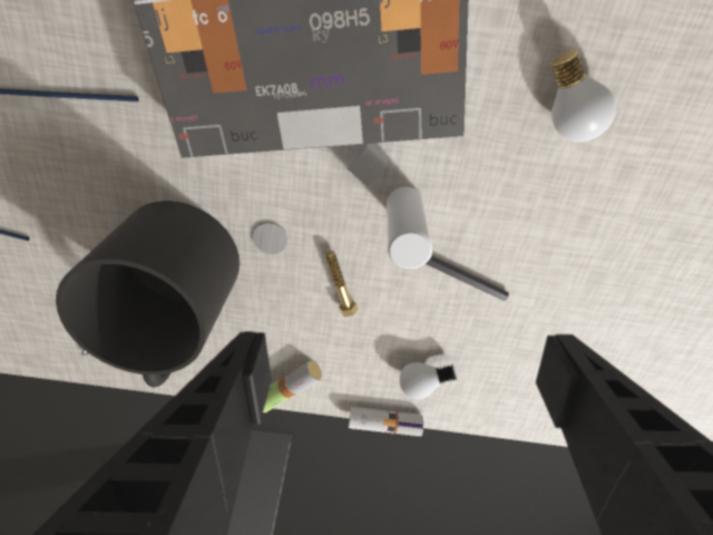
From this vantage point, how far off is the bulb near column 579, row 100?
Answer: 23.5 centimeters.
Estimate the distance between the camera and the block near column 368, row 163.
Answer: 26.9 centimeters.
farther from camera: the cylinder near column 408, row 229 than the coin near column 270, row 237? Reply YES or NO.
Answer: NO.
Find the distance between the bolt near column 341, row 285 and the bulb near column 579, row 100.
Answer: 18.6 centimeters.
